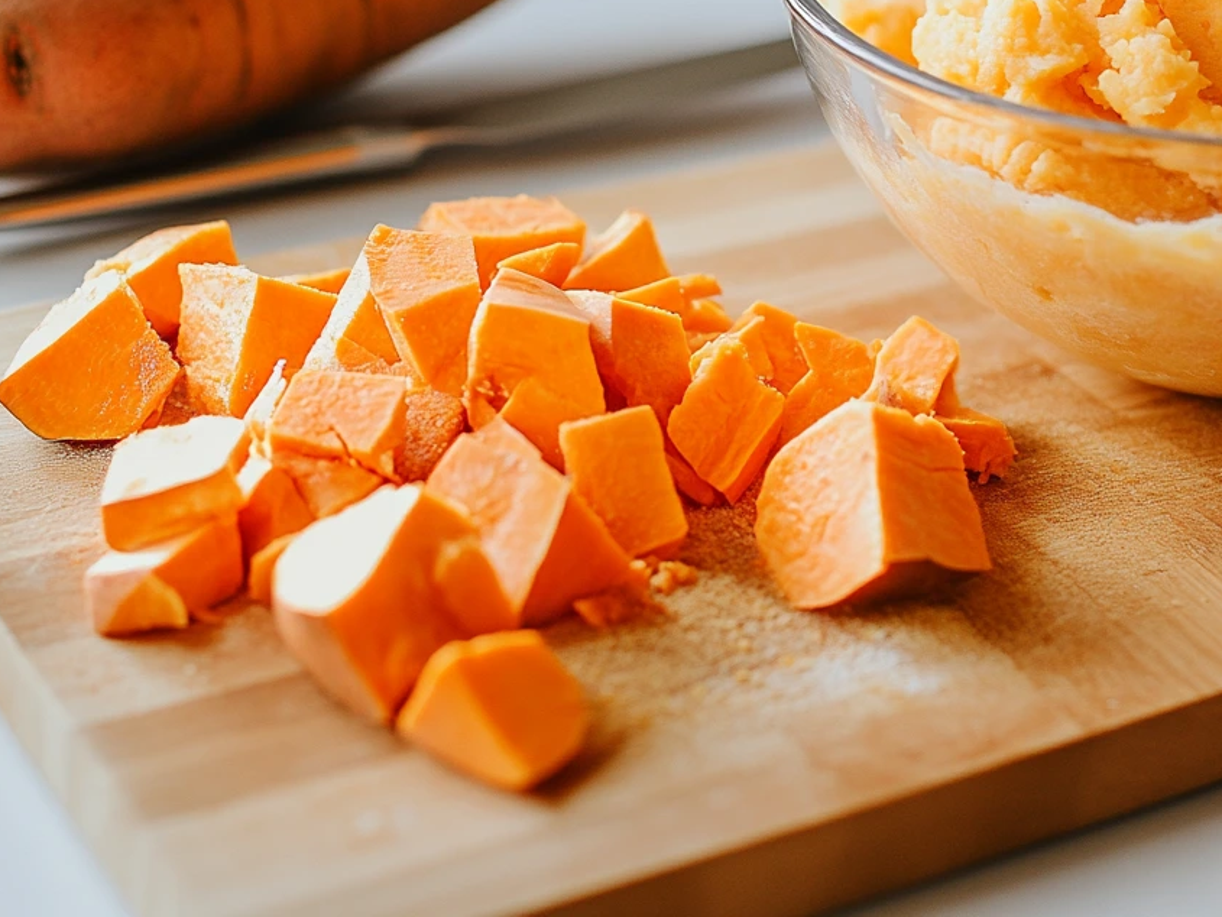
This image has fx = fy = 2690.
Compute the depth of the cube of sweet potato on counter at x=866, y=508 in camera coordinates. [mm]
Approx. 452 mm
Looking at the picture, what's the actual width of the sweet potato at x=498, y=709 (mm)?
Approx. 28 mm
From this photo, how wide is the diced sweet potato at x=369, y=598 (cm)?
Approx. 3.6 cm
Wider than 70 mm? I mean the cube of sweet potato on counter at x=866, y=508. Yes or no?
No
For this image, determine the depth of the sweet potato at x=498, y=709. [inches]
Approx. 16.2 in
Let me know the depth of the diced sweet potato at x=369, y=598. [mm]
Approx. 423 mm
